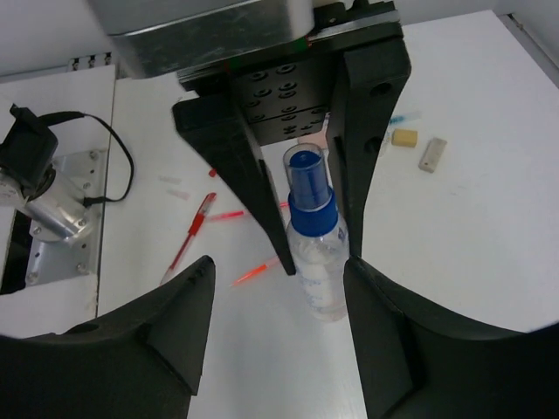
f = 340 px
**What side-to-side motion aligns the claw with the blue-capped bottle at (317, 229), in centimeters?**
Best guess: 1.8 centimeters to the right.

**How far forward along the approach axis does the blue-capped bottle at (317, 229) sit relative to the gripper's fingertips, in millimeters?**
Looks like 20 millimeters.

